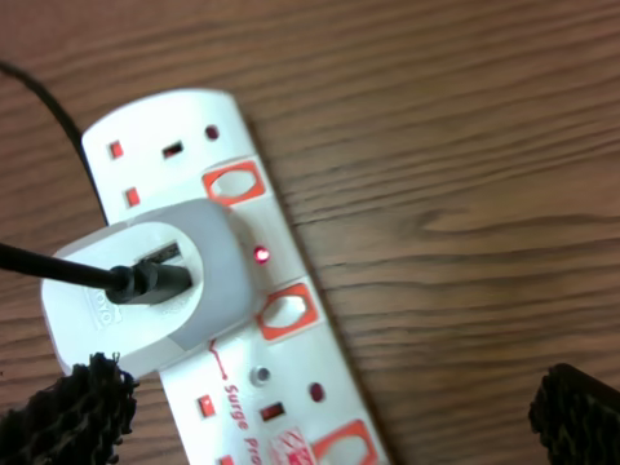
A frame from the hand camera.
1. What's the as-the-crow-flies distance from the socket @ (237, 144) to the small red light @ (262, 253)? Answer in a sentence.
The small red light @ (262, 253) lies at a distance from the socket @ (237, 144) of about 4.7 centimetres.
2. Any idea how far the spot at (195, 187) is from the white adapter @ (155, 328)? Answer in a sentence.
Measured point to point, the spot at (195, 187) and the white adapter @ (155, 328) are 6.3 centimetres apart.
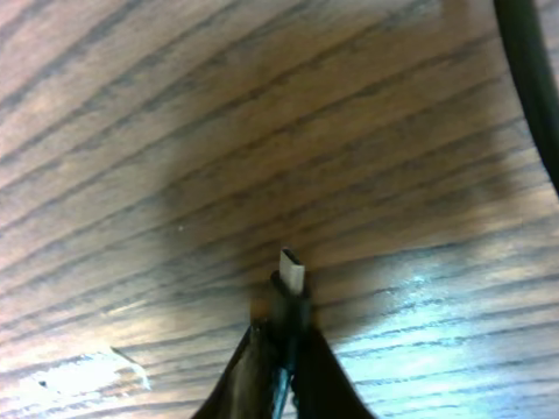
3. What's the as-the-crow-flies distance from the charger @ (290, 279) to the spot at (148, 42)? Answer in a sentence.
The spot at (148, 42) lies at a distance from the charger @ (290, 279) of about 5.8 centimetres.
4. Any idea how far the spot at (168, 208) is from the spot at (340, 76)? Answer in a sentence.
Measured point to point, the spot at (168, 208) and the spot at (340, 76) are 4.8 centimetres apart.
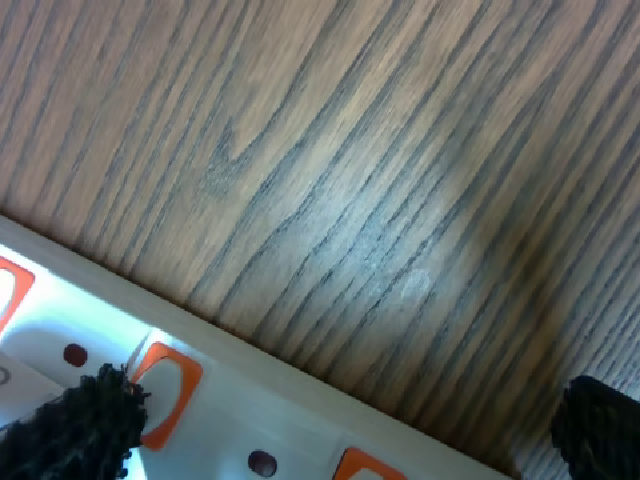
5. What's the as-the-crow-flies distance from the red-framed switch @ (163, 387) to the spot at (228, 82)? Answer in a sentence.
The spot at (228, 82) lies at a distance from the red-framed switch @ (163, 387) of about 8.4 centimetres.
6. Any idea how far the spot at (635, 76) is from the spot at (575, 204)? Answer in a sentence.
Measured point to point, the spot at (635, 76) and the spot at (575, 204) are 3.3 centimetres apart.
